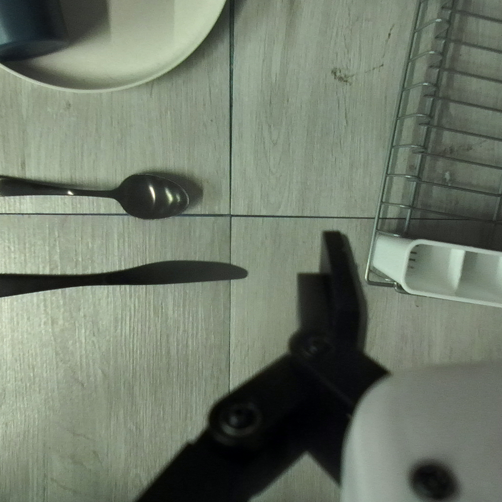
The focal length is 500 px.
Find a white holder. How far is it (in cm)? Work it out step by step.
Location: (446, 271)
Opposite edges: (472, 302), (480, 248)
Span in pixels = √((480 − 472)² + (302 − 248)²) = 55 px
Actual span ≈ 4.6 cm
Depth = focal length × actual span / span in pixels = 500 × 4.6 / 55 = 41.8 cm
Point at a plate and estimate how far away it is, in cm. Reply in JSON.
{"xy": [136, 37], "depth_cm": 43.6}
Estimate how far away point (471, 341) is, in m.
0.523
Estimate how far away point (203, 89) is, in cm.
45.0
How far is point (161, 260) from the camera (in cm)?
46.7
